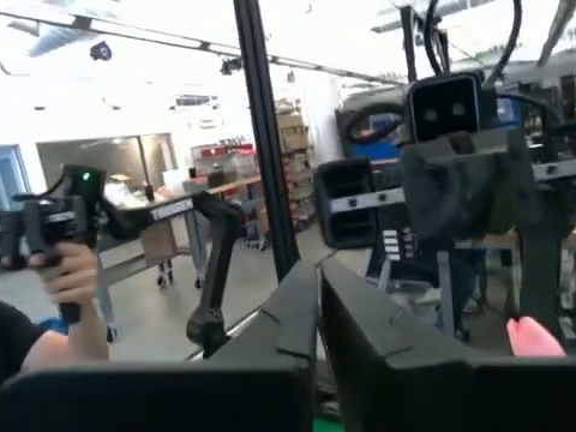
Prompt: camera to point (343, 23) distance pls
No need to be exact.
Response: About 186in.

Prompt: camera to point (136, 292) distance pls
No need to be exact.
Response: About 168in.

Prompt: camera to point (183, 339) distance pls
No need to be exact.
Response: About 118in.

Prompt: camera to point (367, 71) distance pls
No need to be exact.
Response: About 192in.

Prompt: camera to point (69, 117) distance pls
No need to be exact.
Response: About 172in.

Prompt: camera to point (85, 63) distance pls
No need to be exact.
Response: About 174in.

